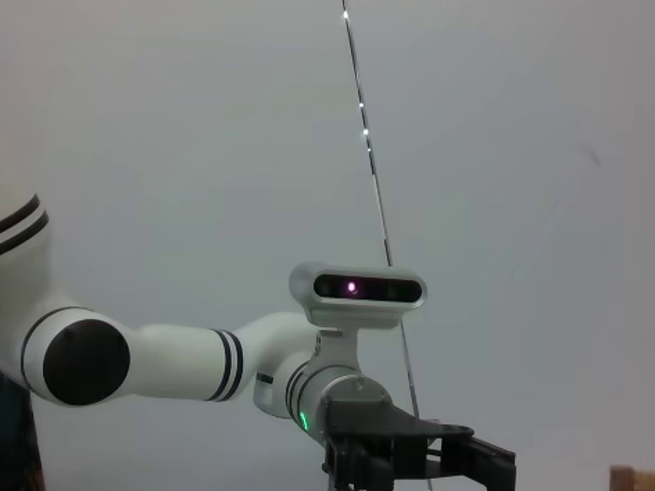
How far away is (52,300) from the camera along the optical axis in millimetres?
590

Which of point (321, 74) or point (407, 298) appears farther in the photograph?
point (321, 74)

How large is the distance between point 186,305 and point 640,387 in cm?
49.8

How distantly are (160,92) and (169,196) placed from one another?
0.358ft

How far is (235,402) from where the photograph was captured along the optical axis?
886 millimetres

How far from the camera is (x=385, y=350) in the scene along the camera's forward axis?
0.901m

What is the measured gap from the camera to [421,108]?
2.978ft

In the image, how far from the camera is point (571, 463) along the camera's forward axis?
2.995ft

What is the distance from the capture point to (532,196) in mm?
914

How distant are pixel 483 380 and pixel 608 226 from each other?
0.707ft

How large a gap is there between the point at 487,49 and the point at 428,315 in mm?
294

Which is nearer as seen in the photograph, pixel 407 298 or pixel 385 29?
pixel 407 298

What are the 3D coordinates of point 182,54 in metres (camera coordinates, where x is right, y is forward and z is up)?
(-0.152, 0.887, 0.200)

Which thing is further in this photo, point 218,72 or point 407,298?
point 218,72

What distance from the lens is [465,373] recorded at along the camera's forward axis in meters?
0.906

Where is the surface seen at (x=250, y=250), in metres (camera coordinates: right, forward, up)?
(-0.082, 0.887, -0.005)

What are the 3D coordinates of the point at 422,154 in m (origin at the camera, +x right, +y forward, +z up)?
(0.102, 0.907, 0.098)

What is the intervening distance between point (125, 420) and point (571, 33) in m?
0.630

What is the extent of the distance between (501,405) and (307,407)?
14.92 inches

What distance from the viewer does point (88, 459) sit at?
0.874 m

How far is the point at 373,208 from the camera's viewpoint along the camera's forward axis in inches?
35.38
